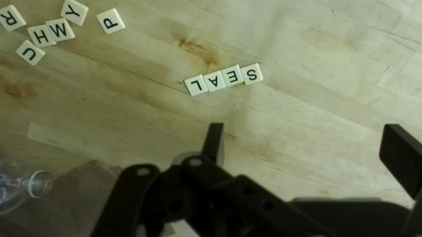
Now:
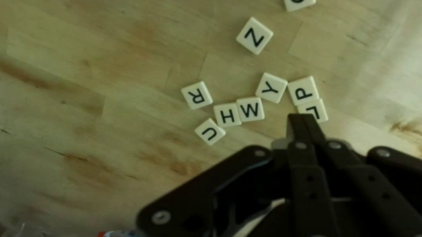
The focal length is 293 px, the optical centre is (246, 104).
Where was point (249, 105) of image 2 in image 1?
[56, 25]
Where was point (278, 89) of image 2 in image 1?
[79, 13]
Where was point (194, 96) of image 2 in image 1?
[6, 18]
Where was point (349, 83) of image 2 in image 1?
[136, 4]
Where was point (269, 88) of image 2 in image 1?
[71, 11]
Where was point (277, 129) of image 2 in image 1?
[89, 48]
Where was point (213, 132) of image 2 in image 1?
[32, 52]
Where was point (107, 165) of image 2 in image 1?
out of view
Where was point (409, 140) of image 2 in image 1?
[196, 54]
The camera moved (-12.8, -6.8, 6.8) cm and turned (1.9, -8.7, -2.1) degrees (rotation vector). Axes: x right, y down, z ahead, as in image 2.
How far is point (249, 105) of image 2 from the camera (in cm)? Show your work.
Match in image 1: (56, 25)
Lens distortion: small
Without the rotation = (56, 25) rotated by (-1.9, 8.7, 2.1) degrees = (118, 36)
Parallax in x = 118 - 249 = -131 px
Pixels from centre = 118 - 246 = -128 px
Depth = (focal length * move right - pixels from centre * move ahead) / parallax = (293 * (-12.8) - (-128) * 6.8) / (-131) = (-3750.4 - (-870.4)) / (-131) = -2880 / (-131) = 22.0 cm
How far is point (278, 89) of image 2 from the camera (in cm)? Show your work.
Match in image 1: (79, 13)
Lens distortion: small
Without the rotation = (79, 13) rotated by (-1.9, 8.7, 2.1) degrees = (138, 25)
Parallax in x = 138 - 278 = -140 px
Pixels from centre = 138 - 246 = -108 px
Depth = (focal length * move right - pixels from centre * move ahead) / parallax = (293 * (-12.8) - (-108) * 6.8) / (-140) = (-3750.4 - (-734.4)) / (-140) = -3016 / (-140) = 21.5 cm
